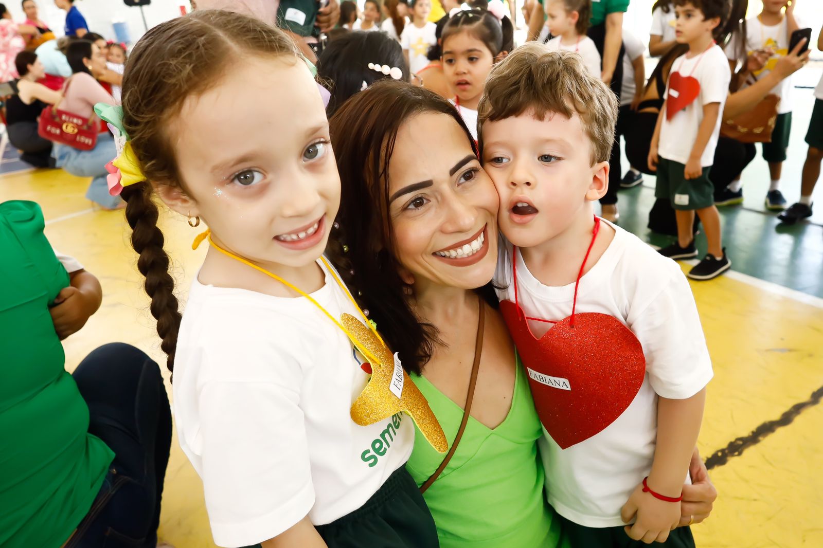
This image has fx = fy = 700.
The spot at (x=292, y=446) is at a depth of 56.1 cm.
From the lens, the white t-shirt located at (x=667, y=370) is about 69.7 cm away.
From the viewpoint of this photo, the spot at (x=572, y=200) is 70.4 cm away.
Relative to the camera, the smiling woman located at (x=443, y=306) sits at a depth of 79.8 cm.
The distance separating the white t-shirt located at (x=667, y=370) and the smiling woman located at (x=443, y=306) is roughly 24.8 cm.
